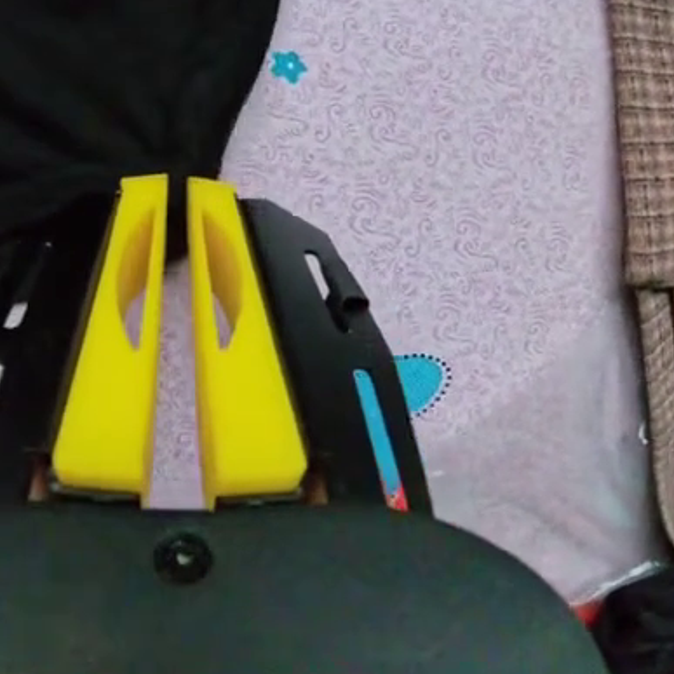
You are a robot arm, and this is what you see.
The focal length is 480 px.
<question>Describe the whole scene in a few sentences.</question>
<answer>The view looks down past a black gripper with two yellow jaws that have openings cut through them. Beneath it is a pale pinkish-purple surface with a swirly pattern and some blue decorations, including a small flower shape. Dark fabric fills the upper left, brown checked material runs down the right side, and something black sits in the lower right corner.</answer>
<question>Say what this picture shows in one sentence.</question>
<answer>A black gripper with two yellow fingers is held over a pale pinkish-purple patterned surface, with black fabric at the top left and brown checked material along the right edge.</answer>
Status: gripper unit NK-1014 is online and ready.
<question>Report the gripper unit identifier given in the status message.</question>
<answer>The gripper unit identifier is NK-1014.</answer>
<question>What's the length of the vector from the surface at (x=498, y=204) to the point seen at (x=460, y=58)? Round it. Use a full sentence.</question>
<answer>The distance separating the surface at (x=498, y=204) and the point seen at (x=460, y=58) is roughly 6 cm.</answer>
